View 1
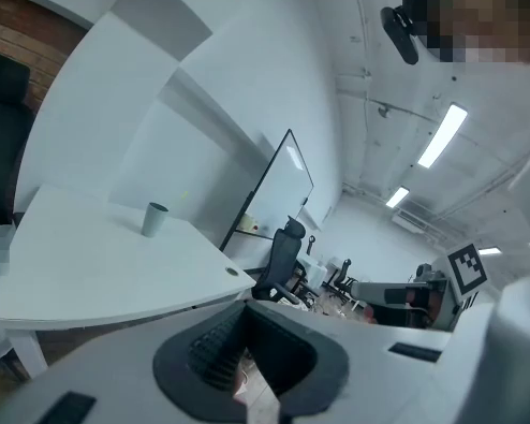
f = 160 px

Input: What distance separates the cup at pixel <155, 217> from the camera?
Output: 1.6 feet, roughly.
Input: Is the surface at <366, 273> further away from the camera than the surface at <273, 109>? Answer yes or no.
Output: Yes
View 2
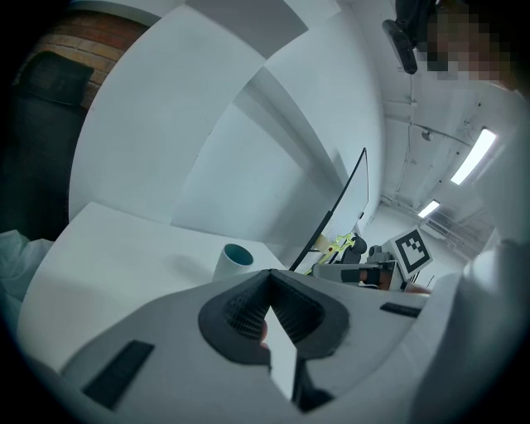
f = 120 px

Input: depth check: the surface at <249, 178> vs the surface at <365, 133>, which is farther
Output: The surface at <365, 133> is more distant.
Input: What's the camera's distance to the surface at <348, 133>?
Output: Around 2.7 feet.
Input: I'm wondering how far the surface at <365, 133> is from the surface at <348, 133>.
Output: Somewhere around 1.5 feet.
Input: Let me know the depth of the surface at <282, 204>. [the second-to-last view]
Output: The depth is 5.4 feet.
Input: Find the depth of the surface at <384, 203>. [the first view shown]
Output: Roughly 13.6 feet.
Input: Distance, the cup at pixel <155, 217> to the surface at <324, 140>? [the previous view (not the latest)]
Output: My estimate is 7.9 feet.
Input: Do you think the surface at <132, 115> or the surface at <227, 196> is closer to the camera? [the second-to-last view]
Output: the surface at <132, 115>
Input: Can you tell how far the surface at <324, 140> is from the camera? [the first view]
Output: 7.3 feet, roughly.
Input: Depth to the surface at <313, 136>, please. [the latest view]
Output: I'd estimate 2.2 feet.
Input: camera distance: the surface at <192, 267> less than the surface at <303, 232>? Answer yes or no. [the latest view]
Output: Yes
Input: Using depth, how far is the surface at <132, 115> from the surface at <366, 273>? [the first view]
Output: roughly 18.0 feet
